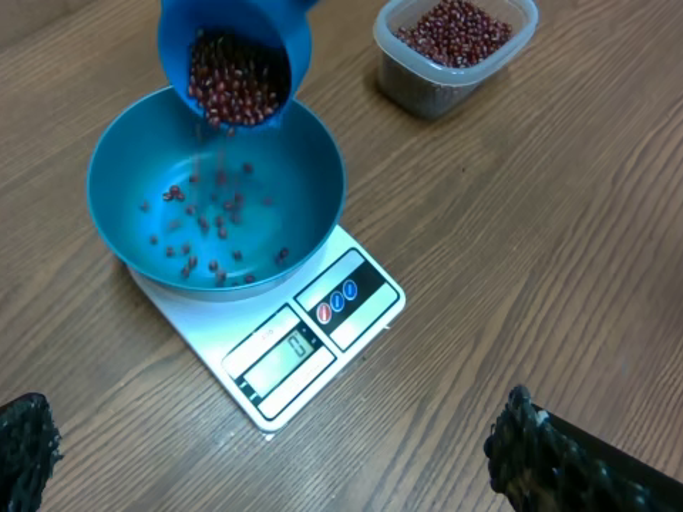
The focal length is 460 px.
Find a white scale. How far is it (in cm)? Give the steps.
Position in the image: (275, 340)
Opposite edges: (199, 357), (343, 232)
Size in pixels = sqrt((343 - 199)**2 + (357 - 232)**2) = 191 px
Actual size ~ 15.0 cm
Depth = focal length * actual size / size in pixels = 460 * 15.0 / 191 = 36.1 cm
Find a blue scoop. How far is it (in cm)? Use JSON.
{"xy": [269, 22], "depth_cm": 23.4}
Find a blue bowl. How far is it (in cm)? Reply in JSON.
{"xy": [275, 165], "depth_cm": 37.2}
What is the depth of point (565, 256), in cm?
40.6
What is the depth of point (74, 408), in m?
0.326
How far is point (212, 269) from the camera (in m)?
0.343
